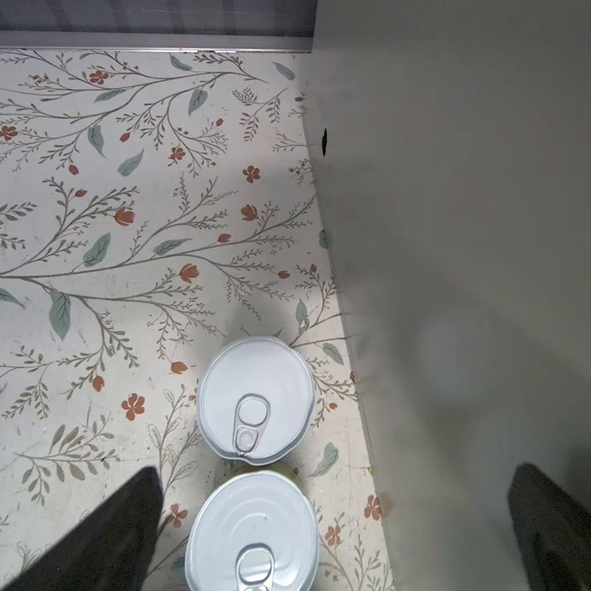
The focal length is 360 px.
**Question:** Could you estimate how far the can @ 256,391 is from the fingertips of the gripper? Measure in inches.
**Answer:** I'd put it at 5.8 inches.

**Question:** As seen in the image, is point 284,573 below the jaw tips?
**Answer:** Yes.

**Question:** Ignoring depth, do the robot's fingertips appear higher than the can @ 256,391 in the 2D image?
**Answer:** No.

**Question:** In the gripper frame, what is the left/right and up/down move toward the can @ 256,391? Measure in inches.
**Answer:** It's 1.9 inches to the left and 3.0 inches down.

